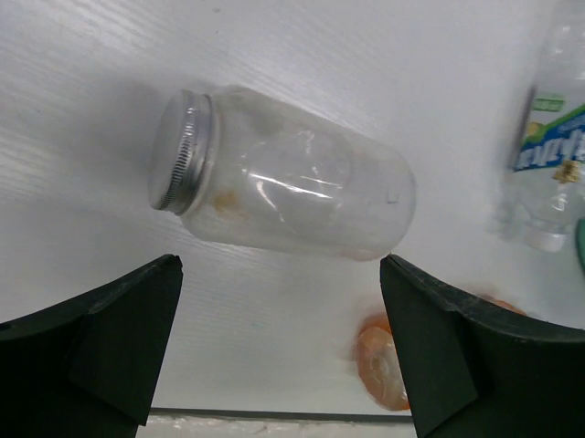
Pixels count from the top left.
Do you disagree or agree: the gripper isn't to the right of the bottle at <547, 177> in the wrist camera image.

agree

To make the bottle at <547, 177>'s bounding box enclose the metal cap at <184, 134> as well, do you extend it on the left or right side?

left

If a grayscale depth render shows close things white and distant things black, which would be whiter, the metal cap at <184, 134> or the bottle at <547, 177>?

the metal cap

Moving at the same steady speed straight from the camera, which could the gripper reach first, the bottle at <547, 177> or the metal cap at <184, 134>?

the metal cap

